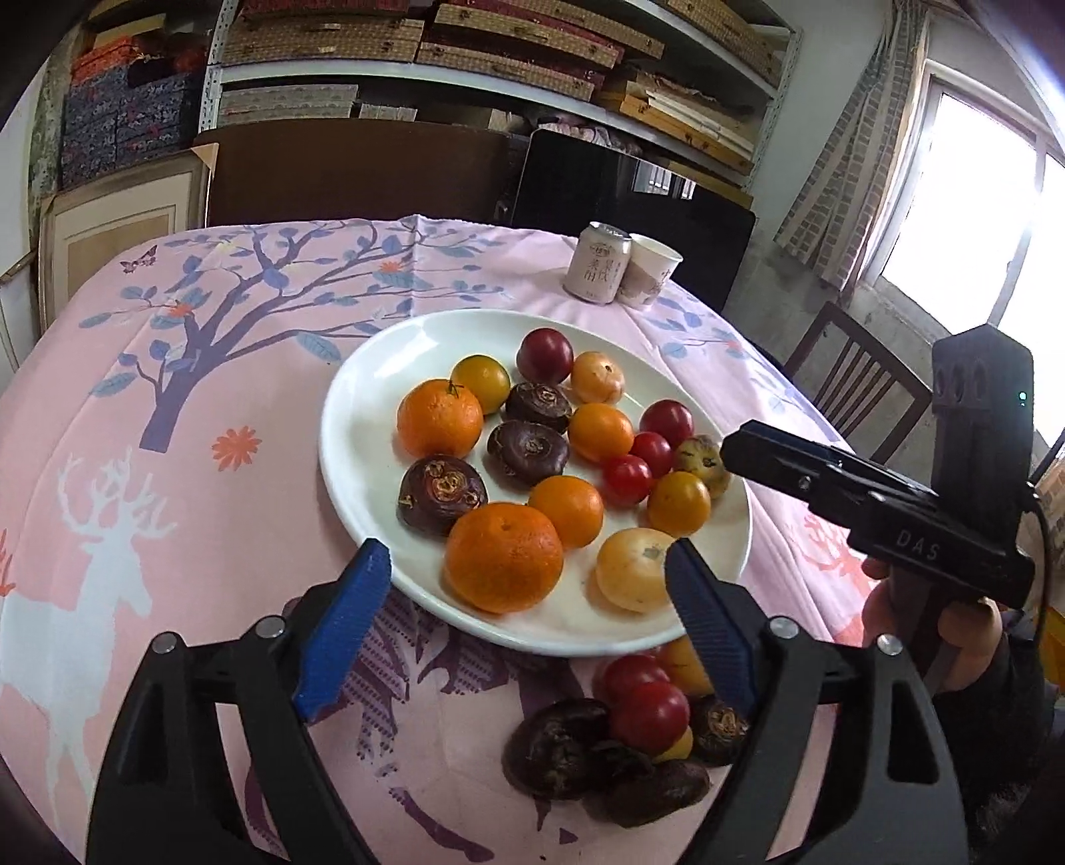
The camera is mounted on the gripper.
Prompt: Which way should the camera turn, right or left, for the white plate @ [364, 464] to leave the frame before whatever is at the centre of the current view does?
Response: right

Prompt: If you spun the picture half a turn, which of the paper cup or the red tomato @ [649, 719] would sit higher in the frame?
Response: the red tomato

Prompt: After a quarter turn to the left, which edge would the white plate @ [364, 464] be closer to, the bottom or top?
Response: bottom

